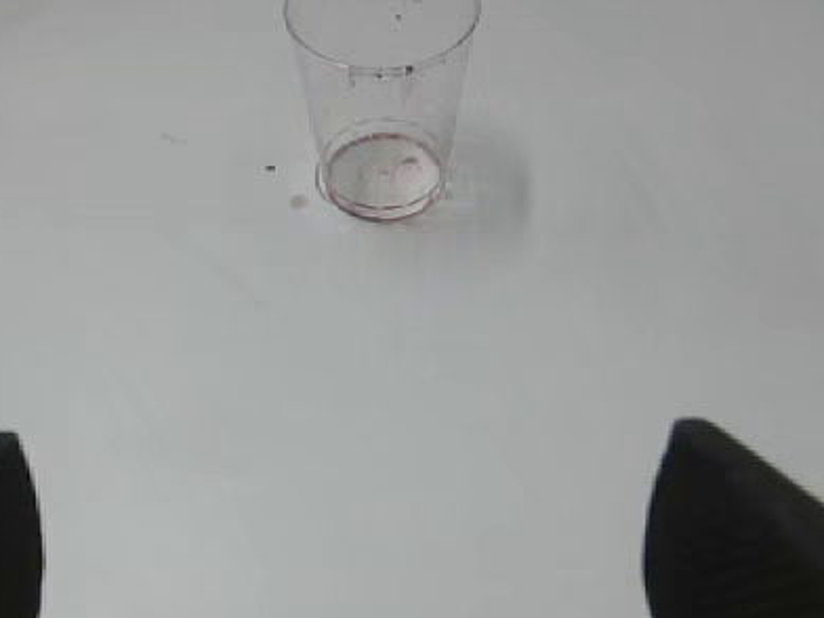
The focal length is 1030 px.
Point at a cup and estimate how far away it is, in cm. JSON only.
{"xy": [381, 19], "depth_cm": 42.1}
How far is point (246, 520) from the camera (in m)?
0.35
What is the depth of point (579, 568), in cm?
33.9
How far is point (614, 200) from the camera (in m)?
0.43
